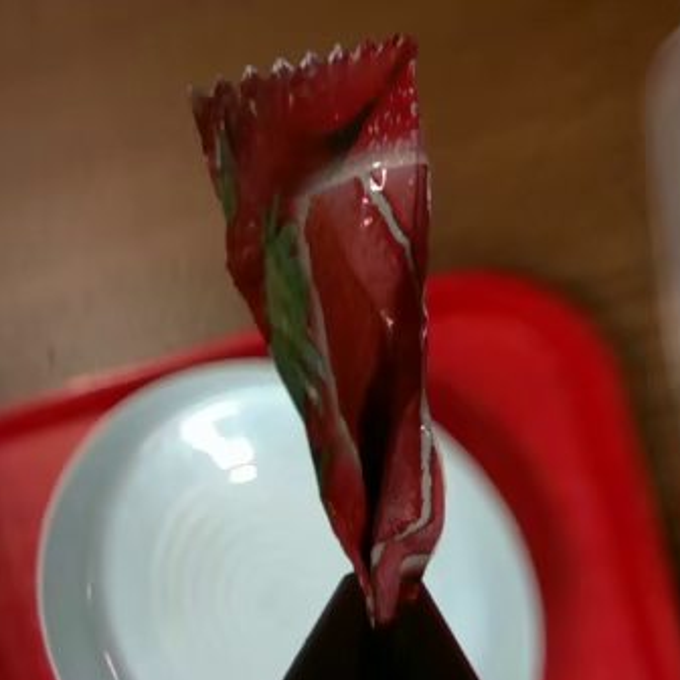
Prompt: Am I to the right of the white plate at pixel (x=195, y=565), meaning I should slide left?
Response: yes

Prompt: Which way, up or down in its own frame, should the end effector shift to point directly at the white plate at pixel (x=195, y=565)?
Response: To aim directly at the white plate at pixel (x=195, y=565), the end effector must shift, in its own frame, down.

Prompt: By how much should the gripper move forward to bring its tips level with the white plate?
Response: Along where the gripper points, the separation between its tips and the white plate is 121 millimeters.

